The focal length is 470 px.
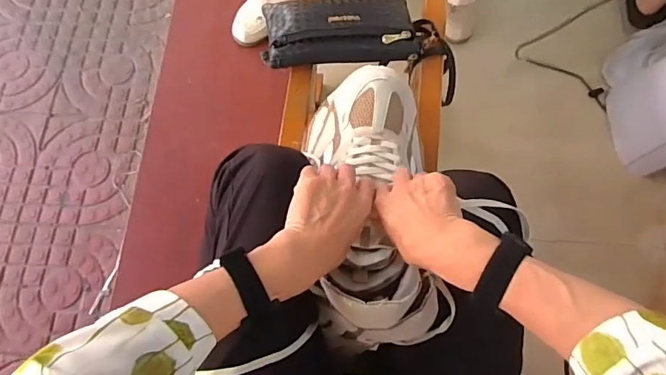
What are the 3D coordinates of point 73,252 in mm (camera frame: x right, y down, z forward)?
(-521, 131, 937)

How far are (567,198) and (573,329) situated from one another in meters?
0.731

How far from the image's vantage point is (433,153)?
63.1cm

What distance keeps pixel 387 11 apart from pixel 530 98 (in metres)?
0.530

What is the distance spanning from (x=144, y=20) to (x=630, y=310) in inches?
45.05

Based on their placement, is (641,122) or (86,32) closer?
(641,122)

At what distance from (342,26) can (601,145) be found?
2.246 ft

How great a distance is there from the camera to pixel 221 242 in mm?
498

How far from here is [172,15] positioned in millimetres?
1103

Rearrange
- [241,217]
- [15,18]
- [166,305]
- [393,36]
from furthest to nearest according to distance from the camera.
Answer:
[15,18], [393,36], [241,217], [166,305]

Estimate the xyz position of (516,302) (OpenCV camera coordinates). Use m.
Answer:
(0.142, 0.089, 0.360)

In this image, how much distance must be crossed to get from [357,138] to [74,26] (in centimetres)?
92.7

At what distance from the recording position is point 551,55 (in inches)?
41.44

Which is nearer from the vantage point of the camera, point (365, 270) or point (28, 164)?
point (365, 270)

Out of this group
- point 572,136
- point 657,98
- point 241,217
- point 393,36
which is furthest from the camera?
point 572,136

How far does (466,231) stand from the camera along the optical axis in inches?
15.41

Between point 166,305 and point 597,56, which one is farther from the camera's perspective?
point 597,56

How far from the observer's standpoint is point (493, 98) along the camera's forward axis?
3.464 feet

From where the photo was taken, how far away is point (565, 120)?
1024 mm

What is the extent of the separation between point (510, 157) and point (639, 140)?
9.87 inches

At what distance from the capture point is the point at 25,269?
924 mm

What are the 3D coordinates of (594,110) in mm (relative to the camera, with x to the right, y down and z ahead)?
(582, -171, 1037)

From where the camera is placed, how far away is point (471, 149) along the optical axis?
103.6 centimetres
